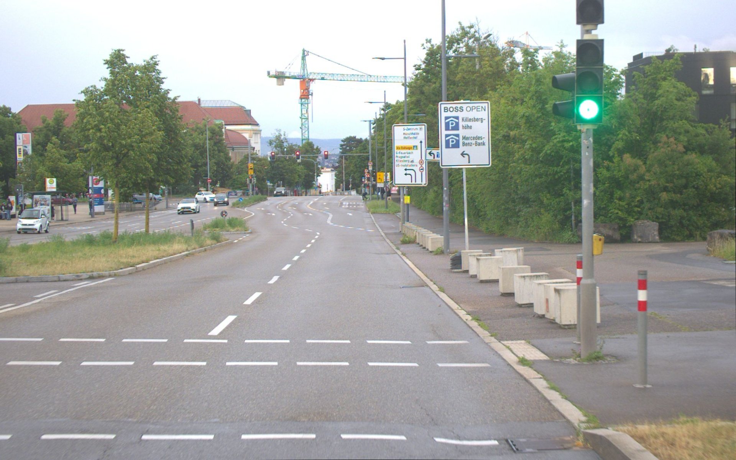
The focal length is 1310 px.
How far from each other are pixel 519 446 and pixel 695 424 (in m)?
1.28

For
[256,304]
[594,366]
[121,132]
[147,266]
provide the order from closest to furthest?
[594,366], [256,304], [147,266], [121,132]

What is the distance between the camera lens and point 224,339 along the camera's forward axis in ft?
51.0

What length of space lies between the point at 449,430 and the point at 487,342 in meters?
6.09

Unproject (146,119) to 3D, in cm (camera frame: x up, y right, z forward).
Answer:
(349, -726, 4352)

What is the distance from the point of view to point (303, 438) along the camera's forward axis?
8.83 metres

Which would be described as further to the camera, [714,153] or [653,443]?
[714,153]

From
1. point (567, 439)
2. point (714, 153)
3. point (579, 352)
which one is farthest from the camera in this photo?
point (714, 153)

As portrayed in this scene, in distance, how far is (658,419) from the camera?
9460 millimetres

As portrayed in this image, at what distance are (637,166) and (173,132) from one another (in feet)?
51.8

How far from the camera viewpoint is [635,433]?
28.3ft

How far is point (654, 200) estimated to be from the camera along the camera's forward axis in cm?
4550

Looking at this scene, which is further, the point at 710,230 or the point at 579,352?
the point at 710,230

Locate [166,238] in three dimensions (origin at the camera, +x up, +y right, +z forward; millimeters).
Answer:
(-432, -6469, 42771)

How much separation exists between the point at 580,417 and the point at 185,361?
5024 millimetres

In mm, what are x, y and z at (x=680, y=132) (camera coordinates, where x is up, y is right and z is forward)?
(3253, 11081, 46181)

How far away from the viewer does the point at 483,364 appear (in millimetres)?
13297

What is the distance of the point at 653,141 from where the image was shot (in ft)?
155

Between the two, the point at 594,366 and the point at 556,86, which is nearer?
the point at 594,366

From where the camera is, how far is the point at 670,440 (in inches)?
320

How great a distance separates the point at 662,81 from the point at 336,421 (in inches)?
1623

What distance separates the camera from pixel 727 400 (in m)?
10.3

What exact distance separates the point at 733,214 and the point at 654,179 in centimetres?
306
